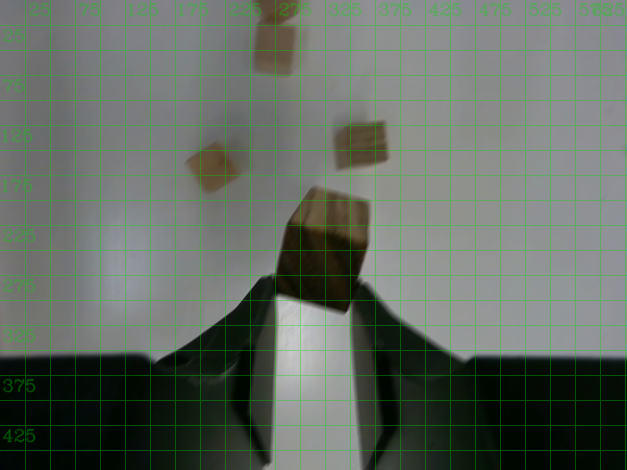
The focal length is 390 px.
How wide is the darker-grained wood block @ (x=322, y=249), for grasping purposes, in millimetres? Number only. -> 29
